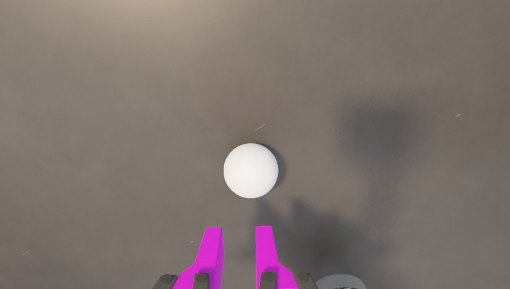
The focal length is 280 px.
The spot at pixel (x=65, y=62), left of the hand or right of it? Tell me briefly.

Left.

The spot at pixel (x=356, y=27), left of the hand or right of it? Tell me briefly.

Right.

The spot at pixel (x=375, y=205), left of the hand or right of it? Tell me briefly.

Right.

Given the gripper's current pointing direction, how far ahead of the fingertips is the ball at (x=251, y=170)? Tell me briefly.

Approximately 4.1 cm.

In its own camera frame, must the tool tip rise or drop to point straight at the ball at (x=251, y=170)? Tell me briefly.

It's up.

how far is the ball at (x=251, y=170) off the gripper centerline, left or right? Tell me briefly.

0.6 cm right, roughly.

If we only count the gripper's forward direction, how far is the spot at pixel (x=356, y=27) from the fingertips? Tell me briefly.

Close to 8.2 cm.

